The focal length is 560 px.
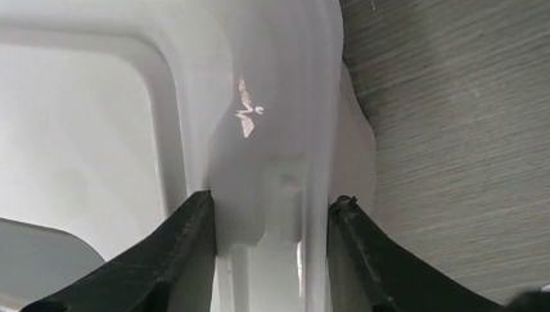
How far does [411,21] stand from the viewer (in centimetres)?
26.2

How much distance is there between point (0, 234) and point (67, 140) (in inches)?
1.91

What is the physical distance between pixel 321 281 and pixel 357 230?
0.115ft

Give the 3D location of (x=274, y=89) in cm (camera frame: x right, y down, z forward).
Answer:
(0.0, -1.5, 12.5)

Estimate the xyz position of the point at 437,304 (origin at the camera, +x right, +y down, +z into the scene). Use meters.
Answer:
(0.022, 0.020, 0.075)

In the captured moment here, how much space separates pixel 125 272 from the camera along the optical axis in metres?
0.090

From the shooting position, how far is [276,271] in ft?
0.464

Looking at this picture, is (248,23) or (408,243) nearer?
(248,23)

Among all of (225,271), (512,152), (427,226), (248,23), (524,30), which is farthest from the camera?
(427,226)

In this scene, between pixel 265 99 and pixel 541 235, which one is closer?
pixel 265 99

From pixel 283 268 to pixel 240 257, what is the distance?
0.038 ft

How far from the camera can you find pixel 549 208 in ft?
0.917

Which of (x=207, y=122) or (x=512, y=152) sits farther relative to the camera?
(x=512, y=152)

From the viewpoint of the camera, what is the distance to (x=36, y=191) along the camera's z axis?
0.164 metres

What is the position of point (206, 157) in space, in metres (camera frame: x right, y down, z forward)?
(-0.017, 0.000, 0.137)

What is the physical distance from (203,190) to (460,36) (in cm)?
16.9

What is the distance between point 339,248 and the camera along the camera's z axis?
0.386 ft

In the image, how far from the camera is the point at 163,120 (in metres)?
0.139

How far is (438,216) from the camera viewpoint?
0.303 metres

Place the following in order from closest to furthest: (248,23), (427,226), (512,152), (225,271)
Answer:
1. (248,23)
2. (225,271)
3. (512,152)
4. (427,226)

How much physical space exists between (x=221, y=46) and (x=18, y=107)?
6.5cm

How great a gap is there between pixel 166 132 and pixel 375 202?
0.639ft

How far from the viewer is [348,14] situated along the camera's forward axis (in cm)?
27.1
